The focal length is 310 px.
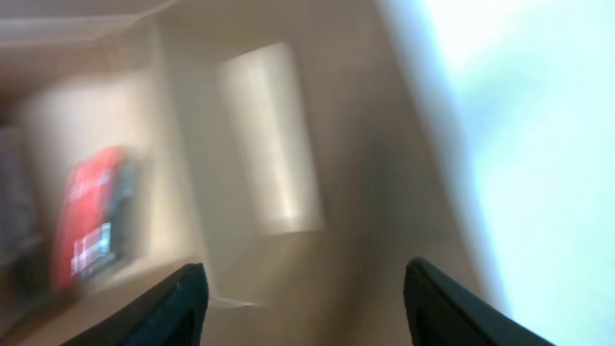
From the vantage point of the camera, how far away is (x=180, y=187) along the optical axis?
0.32m

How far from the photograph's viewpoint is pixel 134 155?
0.30 meters

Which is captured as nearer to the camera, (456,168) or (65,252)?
(65,252)

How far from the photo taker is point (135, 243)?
0.968 feet

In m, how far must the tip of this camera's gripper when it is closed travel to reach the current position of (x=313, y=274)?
0.30

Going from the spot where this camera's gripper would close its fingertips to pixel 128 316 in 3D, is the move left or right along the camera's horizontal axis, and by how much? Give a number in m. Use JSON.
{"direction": "left", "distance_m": 0.035}

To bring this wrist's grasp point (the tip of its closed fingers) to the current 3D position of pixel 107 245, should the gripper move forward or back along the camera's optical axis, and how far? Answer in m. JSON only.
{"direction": "forward", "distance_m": 0.189}

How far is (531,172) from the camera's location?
1.149 feet

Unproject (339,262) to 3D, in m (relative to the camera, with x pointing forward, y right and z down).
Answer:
(0.400, 0.045, 0.117)

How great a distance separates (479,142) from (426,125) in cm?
7.8

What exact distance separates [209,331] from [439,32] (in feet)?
1.37

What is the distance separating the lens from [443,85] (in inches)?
15.14

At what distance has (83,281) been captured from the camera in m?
0.28

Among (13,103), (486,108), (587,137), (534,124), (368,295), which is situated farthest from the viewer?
(368,295)

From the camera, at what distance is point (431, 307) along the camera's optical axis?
0.252ft

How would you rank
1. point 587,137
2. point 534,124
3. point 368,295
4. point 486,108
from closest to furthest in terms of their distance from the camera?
point 587,137
point 534,124
point 486,108
point 368,295

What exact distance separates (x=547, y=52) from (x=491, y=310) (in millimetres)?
322

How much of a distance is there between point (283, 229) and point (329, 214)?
6.3 cm

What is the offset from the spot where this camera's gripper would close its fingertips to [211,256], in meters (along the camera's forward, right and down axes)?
(0.233, -0.098, 0.054)

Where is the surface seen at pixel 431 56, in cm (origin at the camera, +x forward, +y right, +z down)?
(38.1, 15.6, -14.1)

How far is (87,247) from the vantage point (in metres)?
0.28

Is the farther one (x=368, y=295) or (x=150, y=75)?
(x=368, y=295)

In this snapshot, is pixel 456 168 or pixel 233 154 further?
pixel 456 168

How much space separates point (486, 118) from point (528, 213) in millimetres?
135

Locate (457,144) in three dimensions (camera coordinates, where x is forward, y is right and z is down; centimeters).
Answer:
(40.7, 20.1, -3.5)

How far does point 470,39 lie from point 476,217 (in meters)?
0.25

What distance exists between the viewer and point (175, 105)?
1.031ft
